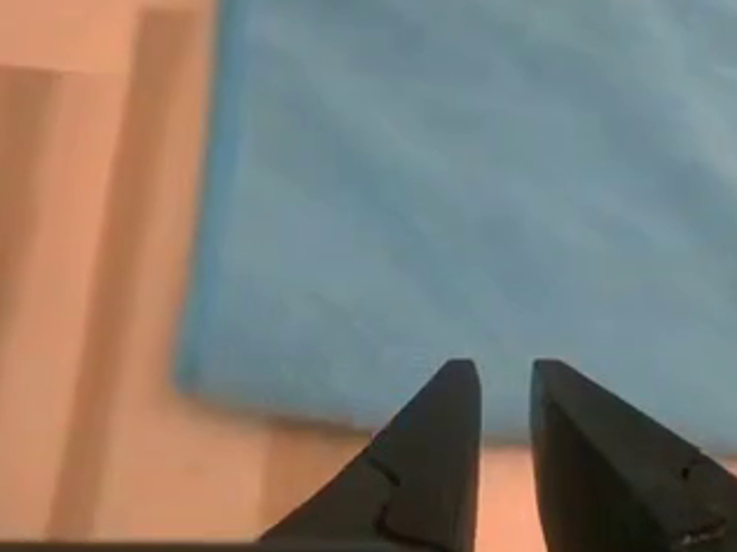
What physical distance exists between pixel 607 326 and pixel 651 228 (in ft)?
0.125

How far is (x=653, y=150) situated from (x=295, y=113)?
0.364 feet

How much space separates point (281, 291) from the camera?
0.632 ft

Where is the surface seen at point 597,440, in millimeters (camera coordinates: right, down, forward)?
(24, 17, 76)

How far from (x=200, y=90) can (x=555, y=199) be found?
10.8 cm

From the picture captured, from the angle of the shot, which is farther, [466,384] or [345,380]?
[345,380]

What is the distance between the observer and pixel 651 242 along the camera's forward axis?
214 mm

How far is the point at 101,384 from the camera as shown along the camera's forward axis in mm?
180

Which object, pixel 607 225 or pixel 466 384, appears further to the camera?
pixel 607 225

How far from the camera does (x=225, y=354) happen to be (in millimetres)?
185

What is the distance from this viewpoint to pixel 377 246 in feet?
0.662

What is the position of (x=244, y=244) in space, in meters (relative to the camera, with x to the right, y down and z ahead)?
(-0.031, -0.008, 0.199)

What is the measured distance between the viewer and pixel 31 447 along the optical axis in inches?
6.74

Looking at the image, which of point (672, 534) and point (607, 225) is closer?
point (672, 534)

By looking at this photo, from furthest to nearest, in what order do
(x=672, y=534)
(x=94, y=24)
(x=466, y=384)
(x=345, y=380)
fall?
(x=94, y=24) → (x=345, y=380) → (x=466, y=384) → (x=672, y=534)

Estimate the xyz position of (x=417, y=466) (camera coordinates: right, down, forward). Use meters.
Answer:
(0.005, 0.018, 0.071)

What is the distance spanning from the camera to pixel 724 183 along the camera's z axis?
22.7 centimetres

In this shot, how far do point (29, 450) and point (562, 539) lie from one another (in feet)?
0.416

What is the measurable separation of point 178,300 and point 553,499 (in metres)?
0.123

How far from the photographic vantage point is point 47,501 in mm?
166

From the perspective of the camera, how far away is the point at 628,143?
0.756ft

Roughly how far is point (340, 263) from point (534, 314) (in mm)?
53

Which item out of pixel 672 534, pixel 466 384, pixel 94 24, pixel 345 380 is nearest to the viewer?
pixel 672 534
